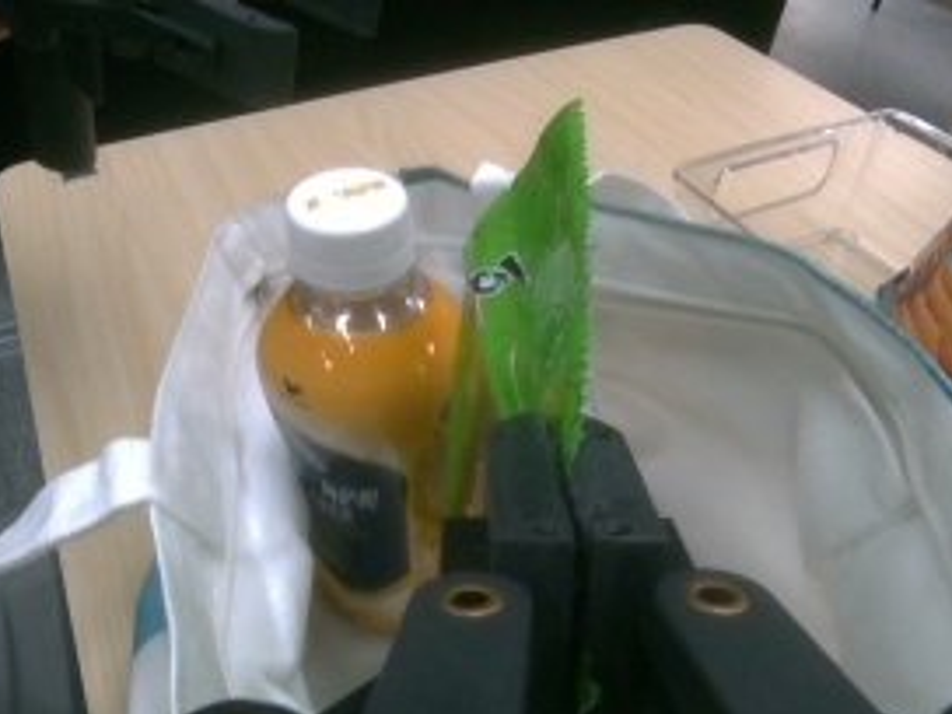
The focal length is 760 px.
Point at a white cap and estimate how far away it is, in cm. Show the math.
Position in the image: (348, 232)
Endpoints: (288, 229), (411, 229)
Apparent size = 411 − 288 = 123 px
Physical size ≈ 2.8 cm
Distance = focal length × physical size ÷ apparent size = 760 × 2.8 ÷ 123 = 17.3 cm
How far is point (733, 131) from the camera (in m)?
0.55
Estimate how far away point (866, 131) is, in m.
0.41
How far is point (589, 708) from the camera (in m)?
0.08
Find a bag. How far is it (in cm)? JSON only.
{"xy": [845, 488], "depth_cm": 21.4}
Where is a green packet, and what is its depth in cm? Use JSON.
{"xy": [523, 323], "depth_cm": 12.6}
